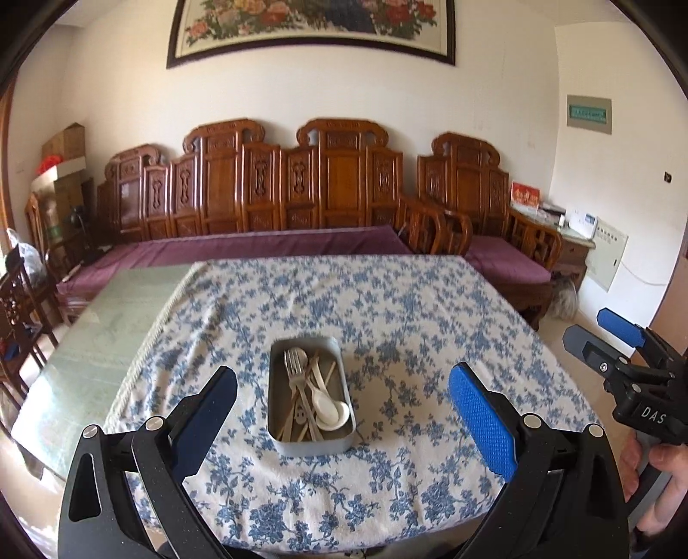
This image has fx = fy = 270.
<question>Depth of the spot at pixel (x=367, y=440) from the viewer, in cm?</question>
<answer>Somewhere near 35.8 cm.</answer>
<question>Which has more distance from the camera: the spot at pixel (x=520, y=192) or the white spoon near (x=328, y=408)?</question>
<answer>The spot at pixel (x=520, y=192), by depth.</answer>
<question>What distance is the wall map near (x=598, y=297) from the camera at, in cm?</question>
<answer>I can't see the wall map here.</answer>
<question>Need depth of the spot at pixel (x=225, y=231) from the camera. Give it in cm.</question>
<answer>I'd estimate 140.9 cm.</answer>
